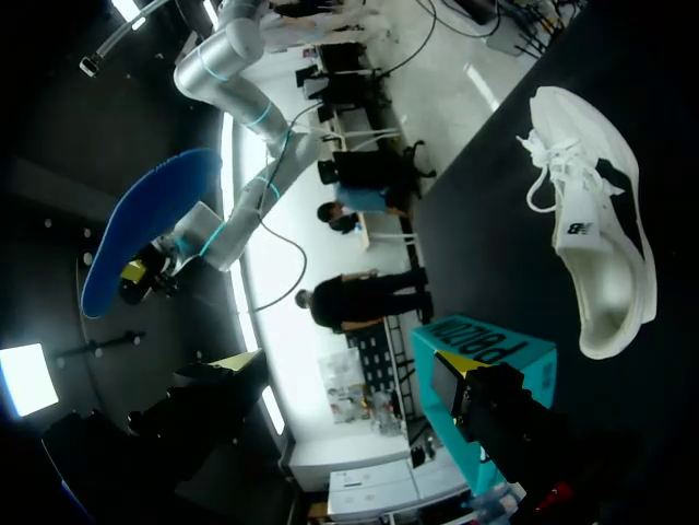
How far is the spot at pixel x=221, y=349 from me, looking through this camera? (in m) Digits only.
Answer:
2.80
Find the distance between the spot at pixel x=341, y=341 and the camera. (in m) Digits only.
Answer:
3.13
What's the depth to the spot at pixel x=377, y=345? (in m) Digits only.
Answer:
2.71
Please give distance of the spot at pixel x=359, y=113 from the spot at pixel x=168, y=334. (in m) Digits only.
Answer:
4.30
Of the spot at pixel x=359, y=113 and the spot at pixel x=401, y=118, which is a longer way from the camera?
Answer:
spot at pixel x=359, y=113
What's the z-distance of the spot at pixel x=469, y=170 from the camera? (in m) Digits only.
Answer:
0.41
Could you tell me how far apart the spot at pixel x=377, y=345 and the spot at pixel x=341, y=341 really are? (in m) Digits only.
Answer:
0.63
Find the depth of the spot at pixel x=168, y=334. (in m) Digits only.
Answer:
2.09
